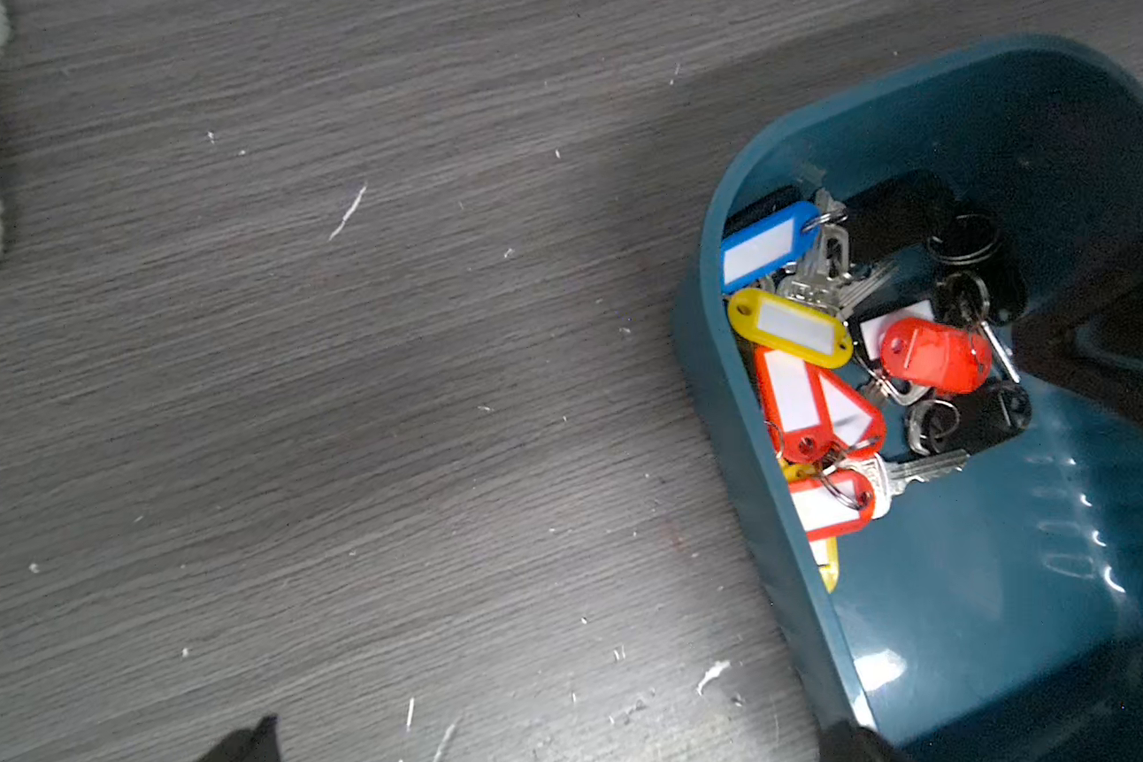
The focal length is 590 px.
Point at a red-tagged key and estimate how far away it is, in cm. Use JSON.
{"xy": [932, 354], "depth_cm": 22.7}
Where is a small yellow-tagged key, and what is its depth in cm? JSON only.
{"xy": [767, 318], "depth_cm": 22.0}
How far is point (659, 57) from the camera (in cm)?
24.1
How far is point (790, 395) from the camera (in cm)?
22.4
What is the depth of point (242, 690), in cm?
20.8
